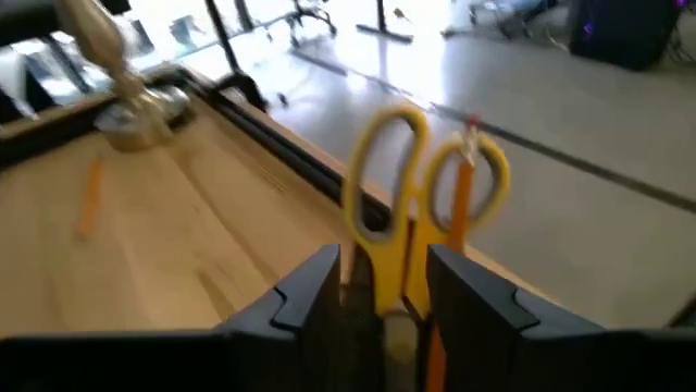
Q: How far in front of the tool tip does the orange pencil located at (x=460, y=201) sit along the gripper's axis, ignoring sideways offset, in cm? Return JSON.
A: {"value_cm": 5.6}
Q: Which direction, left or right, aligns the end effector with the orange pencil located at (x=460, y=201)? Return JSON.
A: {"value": "right"}
